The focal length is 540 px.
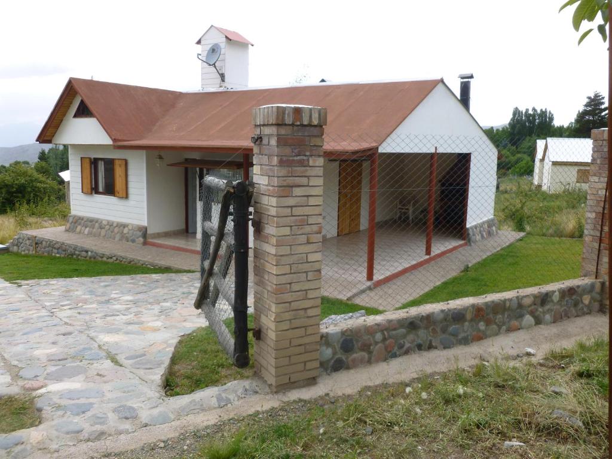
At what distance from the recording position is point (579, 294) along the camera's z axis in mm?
6582

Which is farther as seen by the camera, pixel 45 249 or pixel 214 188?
pixel 45 249

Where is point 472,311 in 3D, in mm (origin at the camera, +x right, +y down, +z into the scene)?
(1661, 820, 5434)

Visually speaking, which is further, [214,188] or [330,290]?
[330,290]

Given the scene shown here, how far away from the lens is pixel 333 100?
12.6m

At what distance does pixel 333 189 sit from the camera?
44.3 ft

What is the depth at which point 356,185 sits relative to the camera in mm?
14438

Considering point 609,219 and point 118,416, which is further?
point 118,416

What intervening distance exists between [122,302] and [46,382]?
357 centimetres

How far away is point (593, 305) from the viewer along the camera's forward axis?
6.78m

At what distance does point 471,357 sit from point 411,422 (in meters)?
1.64

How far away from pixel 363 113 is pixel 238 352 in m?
7.99

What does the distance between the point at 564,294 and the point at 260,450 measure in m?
4.54

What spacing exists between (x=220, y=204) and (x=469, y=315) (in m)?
2.73

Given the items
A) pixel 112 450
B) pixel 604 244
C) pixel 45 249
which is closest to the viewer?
pixel 112 450

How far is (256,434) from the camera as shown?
138 inches

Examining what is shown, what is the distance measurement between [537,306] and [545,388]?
202 centimetres

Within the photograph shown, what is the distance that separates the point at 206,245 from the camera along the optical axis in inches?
222

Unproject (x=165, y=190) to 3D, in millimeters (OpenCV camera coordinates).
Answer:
(-3663, -1008, 14234)

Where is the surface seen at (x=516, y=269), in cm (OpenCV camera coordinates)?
(430, 82, 1111)

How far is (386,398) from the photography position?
4.15 m

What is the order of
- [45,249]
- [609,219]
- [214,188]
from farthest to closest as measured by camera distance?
[45,249] > [214,188] > [609,219]

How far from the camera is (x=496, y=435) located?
359 centimetres
